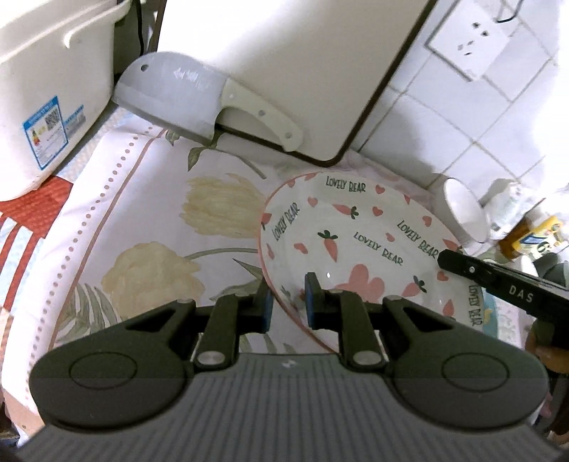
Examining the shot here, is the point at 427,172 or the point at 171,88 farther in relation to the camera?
the point at 427,172

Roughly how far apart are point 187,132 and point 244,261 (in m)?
0.174

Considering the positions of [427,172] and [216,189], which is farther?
[427,172]

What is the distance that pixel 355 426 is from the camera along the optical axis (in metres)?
0.038

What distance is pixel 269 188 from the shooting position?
12.04 inches

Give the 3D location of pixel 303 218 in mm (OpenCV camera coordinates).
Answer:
(12, -2, 213)

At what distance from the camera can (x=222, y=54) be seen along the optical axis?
0.250 m

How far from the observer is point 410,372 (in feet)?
0.167

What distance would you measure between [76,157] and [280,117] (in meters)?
0.248

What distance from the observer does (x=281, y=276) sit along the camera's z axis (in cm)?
16.1

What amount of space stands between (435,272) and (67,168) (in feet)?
1.320

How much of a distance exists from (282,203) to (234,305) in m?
0.115

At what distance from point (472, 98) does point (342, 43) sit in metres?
0.205

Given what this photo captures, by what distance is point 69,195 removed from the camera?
212 mm

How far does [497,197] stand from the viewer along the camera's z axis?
37.7 cm

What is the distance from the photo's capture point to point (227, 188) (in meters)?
0.287

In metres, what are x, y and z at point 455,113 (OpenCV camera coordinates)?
(0.239, -0.154, 0.303)

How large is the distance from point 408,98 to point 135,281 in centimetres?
38.6

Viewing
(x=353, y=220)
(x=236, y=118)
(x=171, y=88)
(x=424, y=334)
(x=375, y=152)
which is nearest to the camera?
(x=424, y=334)

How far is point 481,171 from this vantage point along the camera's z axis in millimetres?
371

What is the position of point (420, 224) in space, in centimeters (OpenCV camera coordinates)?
(12.7, 0.3, 23.3)

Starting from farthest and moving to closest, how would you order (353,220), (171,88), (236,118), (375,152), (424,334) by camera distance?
(375,152)
(236,118)
(171,88)
(353,220)
(424,334)
